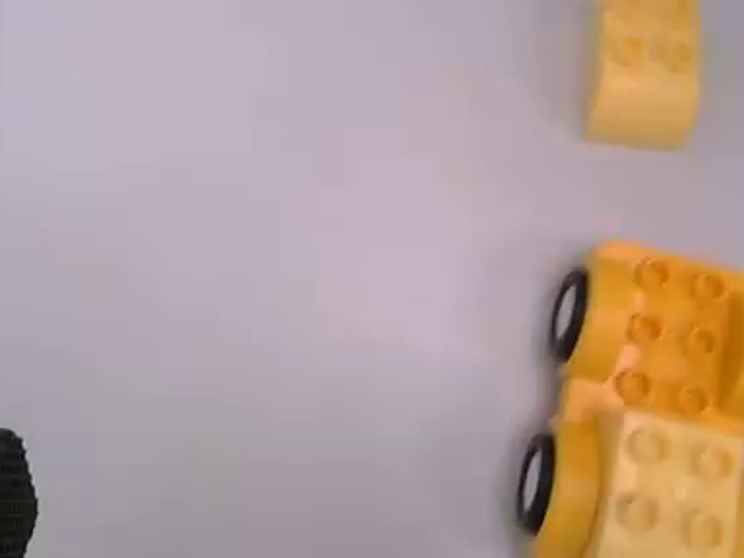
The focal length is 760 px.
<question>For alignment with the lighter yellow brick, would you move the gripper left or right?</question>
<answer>Right</answer>
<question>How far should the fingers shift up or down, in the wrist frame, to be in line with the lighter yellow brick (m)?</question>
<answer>Down: 0.078 m</answer>
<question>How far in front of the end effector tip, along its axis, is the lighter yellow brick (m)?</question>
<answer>0.062 m</answer>
